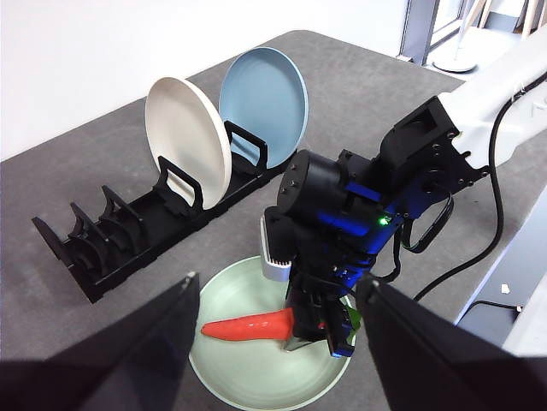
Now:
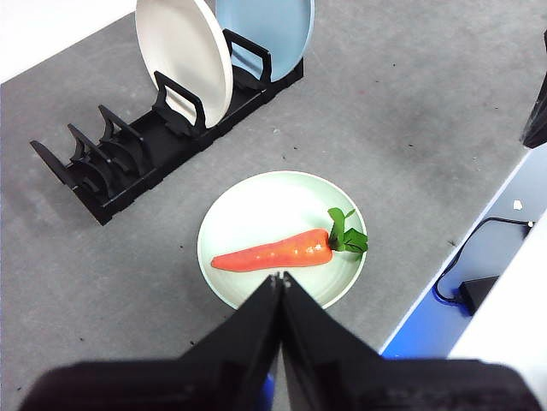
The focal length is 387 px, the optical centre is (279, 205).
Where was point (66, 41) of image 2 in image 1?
[76, 122]
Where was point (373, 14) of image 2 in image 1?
[360, 111]
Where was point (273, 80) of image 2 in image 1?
[268, 167]
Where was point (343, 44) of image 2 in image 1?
[333, 136]
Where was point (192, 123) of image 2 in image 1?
[190, 205]
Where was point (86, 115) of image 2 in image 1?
[88, 191]
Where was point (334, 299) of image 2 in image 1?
[321, 392]
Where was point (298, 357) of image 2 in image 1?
on the gripper
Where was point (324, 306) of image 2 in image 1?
[310, 399]
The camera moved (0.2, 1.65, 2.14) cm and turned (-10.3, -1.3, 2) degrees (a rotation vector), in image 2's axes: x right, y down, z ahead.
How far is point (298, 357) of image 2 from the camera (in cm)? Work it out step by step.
Same point in image 1: it moves with the camera, so can't triangulate
Depth ~ 8.9 cm
